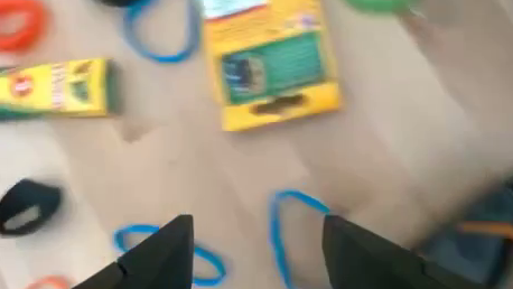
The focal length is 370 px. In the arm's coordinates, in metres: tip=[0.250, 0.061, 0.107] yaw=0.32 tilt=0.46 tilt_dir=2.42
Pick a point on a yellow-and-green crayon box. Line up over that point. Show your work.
Yellow-and-green crayon box: pixel (67, 89)
Going straight down, the gripper lands at: (294, 206)
Error right in the picture ~ -0.148 m
Error up in the picture ~ 0.078 m
Picture right, in the arm's axes = (cos(yaw), sin(yaw)) = (cos(0.32), sin(0.32)) = (0.949, 0.315)
Picture up, in the arm's axes = (-sin(yaw), cos(yaw)) = (-0.315, 0.949)
Move = error right * picture right + error up * picture up = -0.148 * (0.949, 0.315) + 0.078 * (-0.315, 0.949) = (-0.165, 0.027) m
Target = tip + move = (0.250, 0.061) + (-0.165, 0.027) = (0.085, 0.088) m
Distance to move = sqrt((-0.165)**2 + 0.027**2) = 0.167 m
Lined up already (within 0.02 m)? 0.167 >= 0.02, so no
